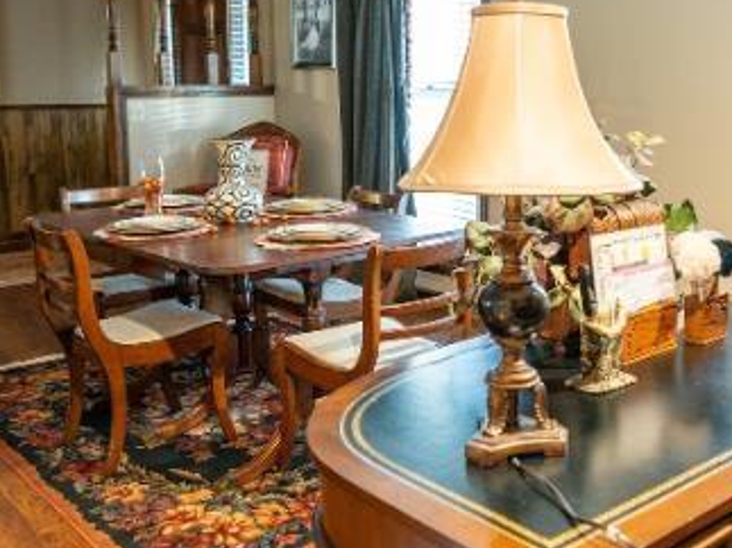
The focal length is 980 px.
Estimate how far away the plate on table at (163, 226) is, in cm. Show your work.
Opposite edges: (102, 228), (211, 224)
Real size ≈ 37.3 cm
Size in pixels = √((211 − 102)² + (228 − 224)²) = 109 px
Distance from the camera = focal length × real size / size in pixels = 980 × 37.3 / 109 = 335.4 cm
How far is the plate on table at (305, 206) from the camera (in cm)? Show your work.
Opposite edges: (266, 206), (355, 206)
Real size ≈ 34.3 cm
Size in pixels = 355 − 266 = 89 px
Distance from the camera = focal length × real size / size in pixels = 980 × 34.3 / 89 = 377.7 cm
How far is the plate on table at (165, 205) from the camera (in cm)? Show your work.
Opposite edges: (121, 204), (205, 199)
Real size ≈ 34.3 cm
Size in pixels = √((205 − 121)² + (204 − 199)²) = 84 px
Distance from the camera = focal length × real size / size in pixels = 980 × 34.3 / 84 = 400.2 cm
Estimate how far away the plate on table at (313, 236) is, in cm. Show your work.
Opposite edges: (264, 235), (375, 235)
Real size ≈ 36.1 cm
Size in pixels = 375 − 264 = 111 px
Distance from the camera = focal length × real size / size in pixels = 980 × 36.1 / 111 = 318.7 cm
